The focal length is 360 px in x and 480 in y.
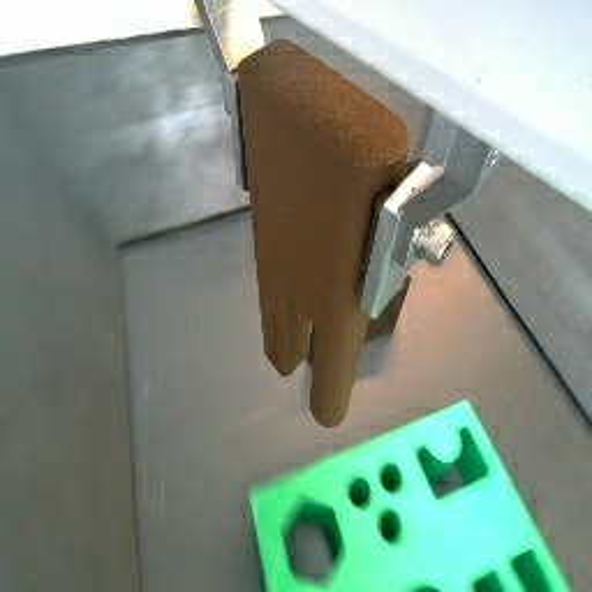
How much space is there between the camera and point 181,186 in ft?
1.74

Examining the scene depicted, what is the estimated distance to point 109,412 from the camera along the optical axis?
373mm

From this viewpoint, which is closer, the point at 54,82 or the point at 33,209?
the point at 33,209

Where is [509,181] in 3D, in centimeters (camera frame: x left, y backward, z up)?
(-32.0, -52.0, 12.7)

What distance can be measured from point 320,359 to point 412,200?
0.332 ft

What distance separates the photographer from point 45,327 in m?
0.36

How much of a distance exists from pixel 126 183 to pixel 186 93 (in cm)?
13.1

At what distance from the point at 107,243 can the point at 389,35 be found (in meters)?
0.50

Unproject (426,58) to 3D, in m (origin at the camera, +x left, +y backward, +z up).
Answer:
(-0.028, -0.074, 0.037)

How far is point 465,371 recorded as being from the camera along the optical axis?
44.3 centimetres

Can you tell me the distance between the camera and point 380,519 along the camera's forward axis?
0.32 m

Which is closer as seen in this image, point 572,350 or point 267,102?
point 267,102

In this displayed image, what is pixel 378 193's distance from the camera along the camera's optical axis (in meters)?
0.12

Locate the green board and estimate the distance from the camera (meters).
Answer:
(505, 528), 0.310 meters

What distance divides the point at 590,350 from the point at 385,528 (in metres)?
0.30

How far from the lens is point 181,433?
392 mm

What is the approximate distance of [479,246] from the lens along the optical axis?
1.750 ft

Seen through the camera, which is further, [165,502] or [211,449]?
[211,449]
